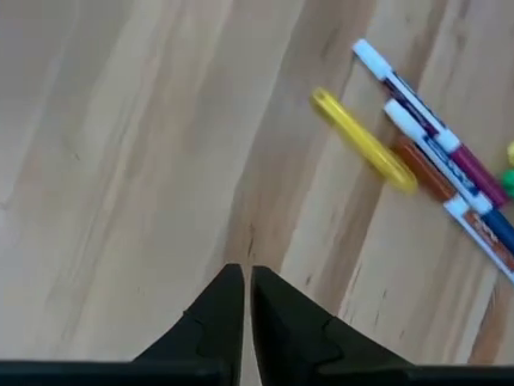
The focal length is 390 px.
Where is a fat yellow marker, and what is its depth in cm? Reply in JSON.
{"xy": [366, 144], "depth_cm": 24.1}
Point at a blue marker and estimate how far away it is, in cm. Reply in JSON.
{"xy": [494, 219], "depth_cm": 23.7}
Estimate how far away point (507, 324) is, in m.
0.244
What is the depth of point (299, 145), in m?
0.248
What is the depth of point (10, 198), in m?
0.247
